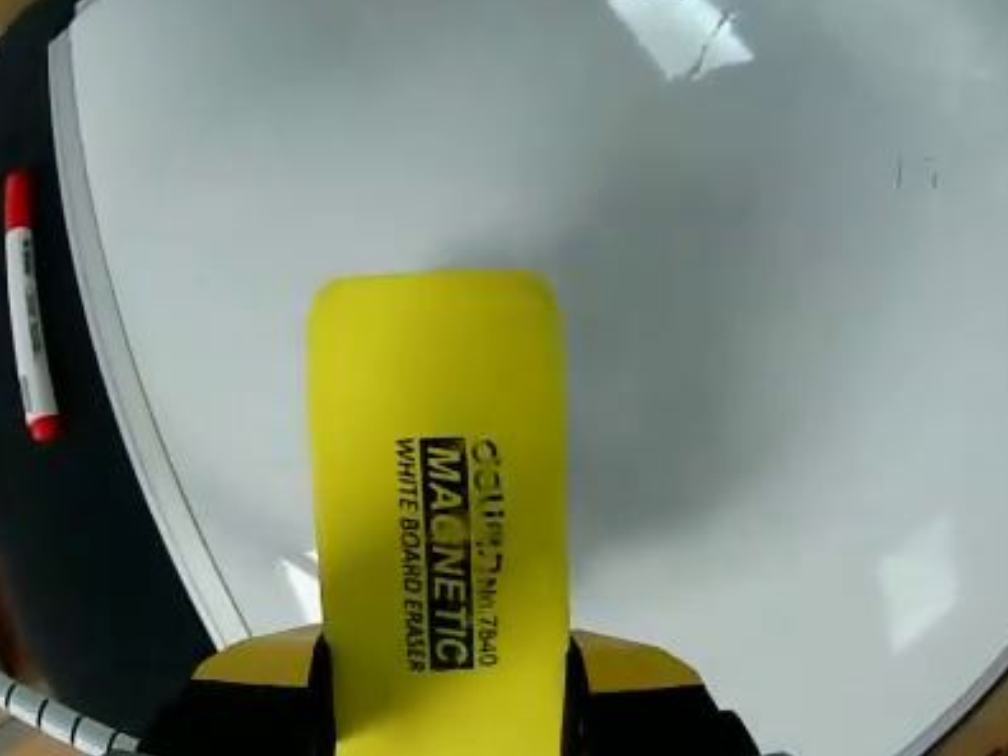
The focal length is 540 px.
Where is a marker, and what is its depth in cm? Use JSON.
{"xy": [19, 189], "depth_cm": 19.2}
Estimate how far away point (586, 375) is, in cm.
17.0
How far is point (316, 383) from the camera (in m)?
0.09
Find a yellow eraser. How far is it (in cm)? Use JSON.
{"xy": [439, 367], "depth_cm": 9.1}
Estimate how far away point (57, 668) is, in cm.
19.3
